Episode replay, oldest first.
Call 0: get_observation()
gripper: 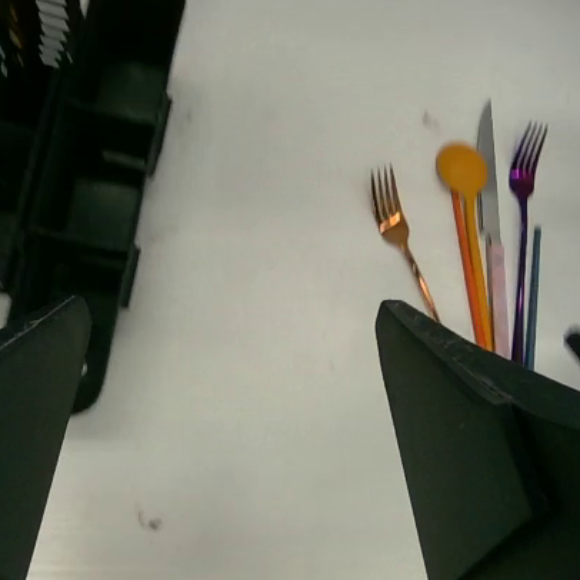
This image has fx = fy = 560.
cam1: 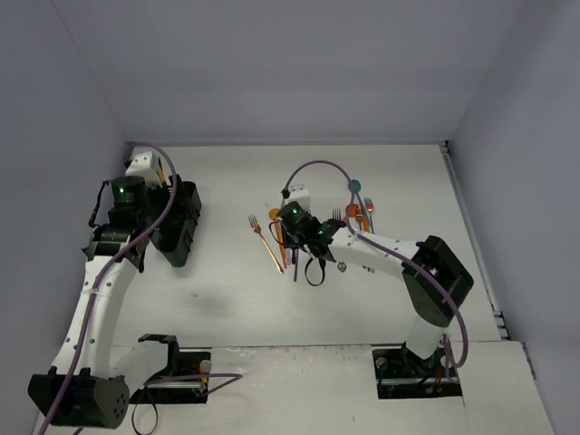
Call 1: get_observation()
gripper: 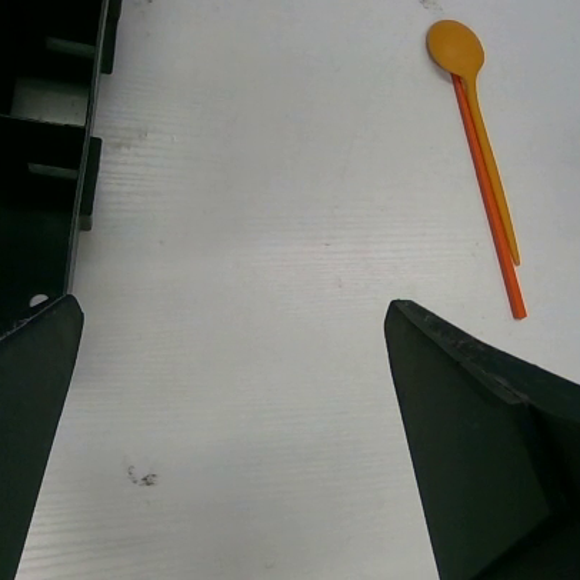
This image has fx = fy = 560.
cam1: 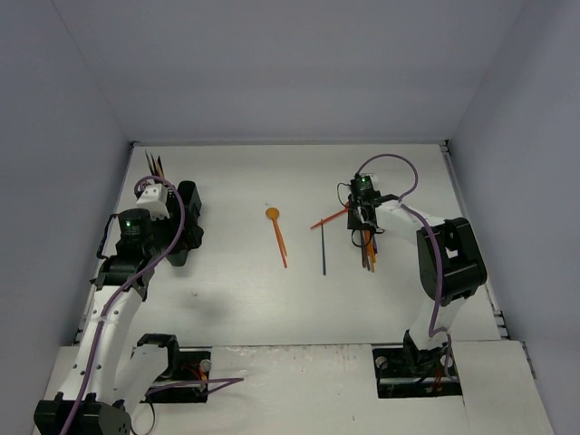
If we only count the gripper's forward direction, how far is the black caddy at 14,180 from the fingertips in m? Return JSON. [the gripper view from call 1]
{"estimate_m": 0.130}
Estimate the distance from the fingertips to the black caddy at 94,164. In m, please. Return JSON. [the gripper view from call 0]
{"estimate_m": 0.249}
